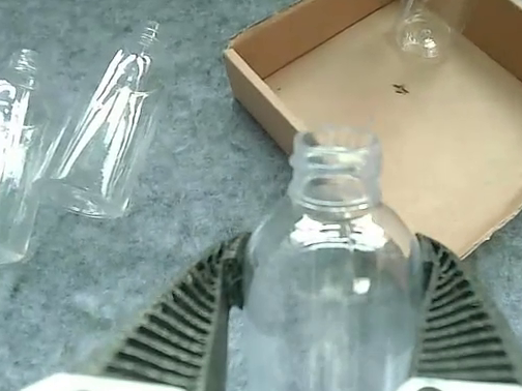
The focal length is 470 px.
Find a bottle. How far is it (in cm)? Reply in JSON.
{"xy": [332, 266], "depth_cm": 11.0}
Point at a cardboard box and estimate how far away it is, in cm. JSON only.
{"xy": [482, 128], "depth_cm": 27.1}
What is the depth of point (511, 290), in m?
0.23
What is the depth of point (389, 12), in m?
0.31
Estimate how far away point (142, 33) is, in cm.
29.5
